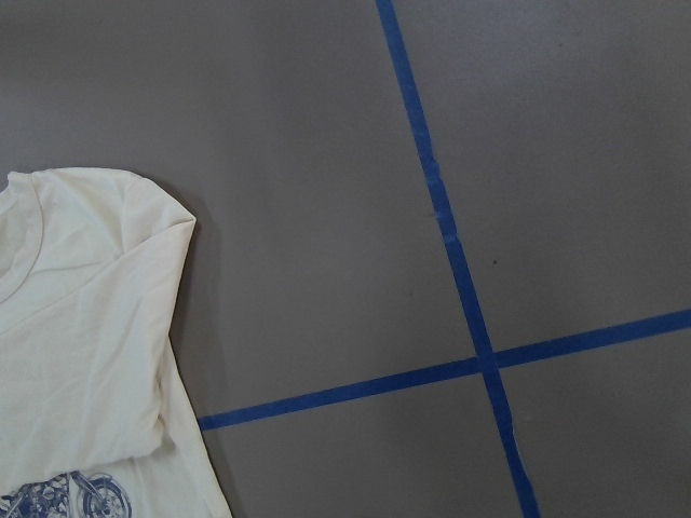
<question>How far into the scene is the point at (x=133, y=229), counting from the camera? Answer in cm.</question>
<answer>36.8</answer>
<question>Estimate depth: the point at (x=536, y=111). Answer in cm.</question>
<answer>29.3</answer>
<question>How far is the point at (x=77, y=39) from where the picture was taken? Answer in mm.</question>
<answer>401</answer>
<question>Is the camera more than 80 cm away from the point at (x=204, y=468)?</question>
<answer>no</answer>
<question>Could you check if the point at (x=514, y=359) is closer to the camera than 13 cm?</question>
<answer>no</answer>
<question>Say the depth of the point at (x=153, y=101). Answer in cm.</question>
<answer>37.8</answer>
